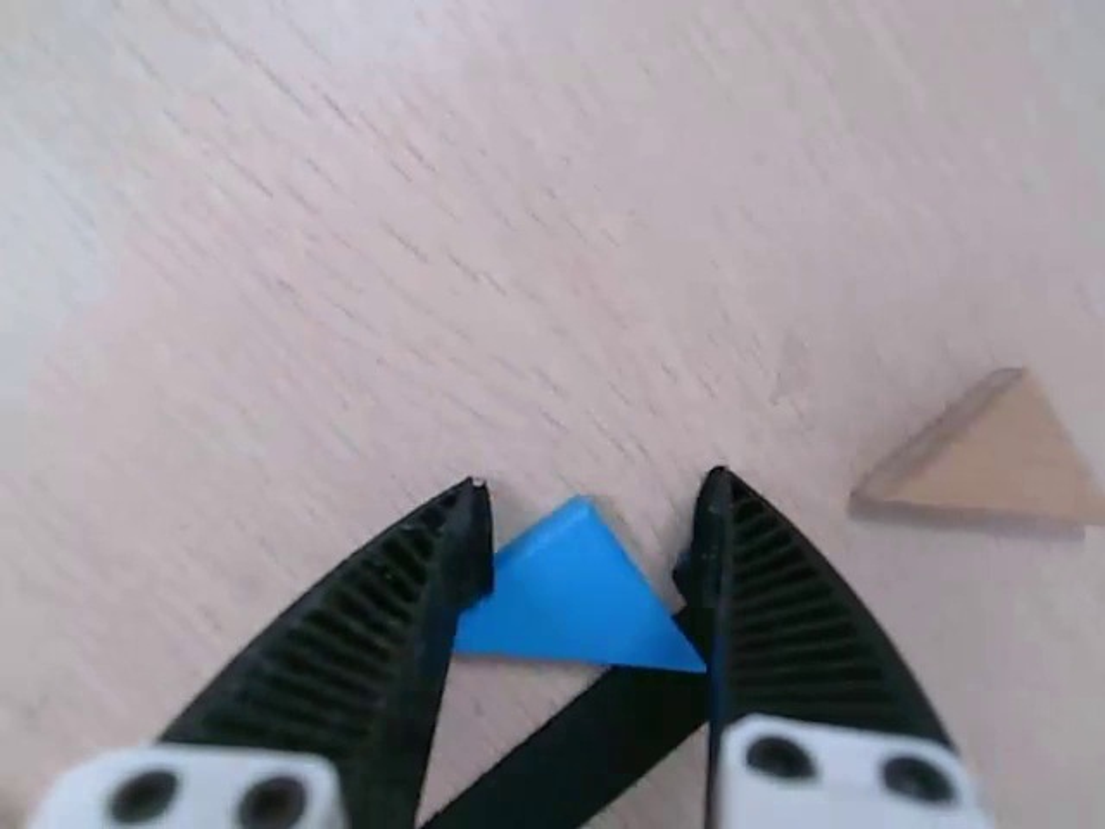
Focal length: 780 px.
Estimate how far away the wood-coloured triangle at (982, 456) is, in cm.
13.4
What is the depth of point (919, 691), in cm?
8.5
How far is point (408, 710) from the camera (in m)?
0.091
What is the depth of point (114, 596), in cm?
11.5
